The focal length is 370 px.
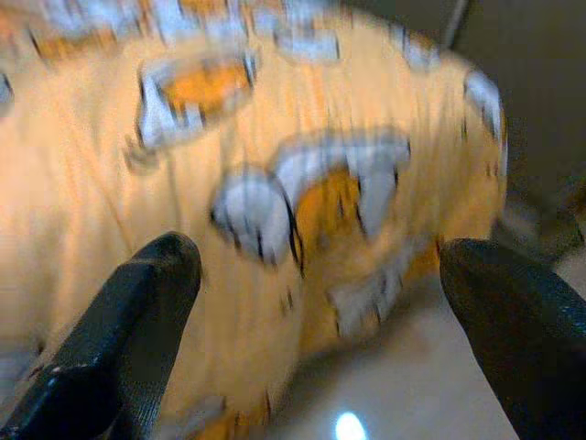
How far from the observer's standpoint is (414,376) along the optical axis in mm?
897

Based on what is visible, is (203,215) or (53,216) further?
(203,215)

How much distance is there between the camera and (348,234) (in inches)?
21.13

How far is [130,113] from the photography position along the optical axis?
40.9cm

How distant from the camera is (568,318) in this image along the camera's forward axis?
6.2 centimetres

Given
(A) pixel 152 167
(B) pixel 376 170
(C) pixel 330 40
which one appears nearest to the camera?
(A) pixel 152 167

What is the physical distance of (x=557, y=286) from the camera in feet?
0.231

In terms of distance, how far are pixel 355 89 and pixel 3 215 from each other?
1.525ft

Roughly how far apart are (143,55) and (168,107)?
0.152 metres

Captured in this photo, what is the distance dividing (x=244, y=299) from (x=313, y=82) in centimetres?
32.5

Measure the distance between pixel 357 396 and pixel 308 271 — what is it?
1.611ft

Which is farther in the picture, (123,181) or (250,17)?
(250,17)

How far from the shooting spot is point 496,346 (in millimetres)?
80

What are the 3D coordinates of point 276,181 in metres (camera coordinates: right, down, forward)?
(-0.019, -0.043, 0.430)

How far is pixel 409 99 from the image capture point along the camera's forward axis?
1.939 feet

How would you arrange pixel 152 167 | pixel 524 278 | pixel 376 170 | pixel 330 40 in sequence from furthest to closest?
pixel 330 40, pixel 376 170, pixel 152 167, pixel 524 278

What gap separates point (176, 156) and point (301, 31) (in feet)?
1.488

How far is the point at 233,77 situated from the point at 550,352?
0.508 metres

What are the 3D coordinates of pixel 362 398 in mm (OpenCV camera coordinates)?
(156, 409, 844)

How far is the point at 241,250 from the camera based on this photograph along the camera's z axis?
16.61 inches

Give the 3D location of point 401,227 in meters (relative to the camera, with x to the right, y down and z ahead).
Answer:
(0.184, 0.016, 0.632)

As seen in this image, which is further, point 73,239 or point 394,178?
point 394,178

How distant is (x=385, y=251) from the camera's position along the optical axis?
0.638m
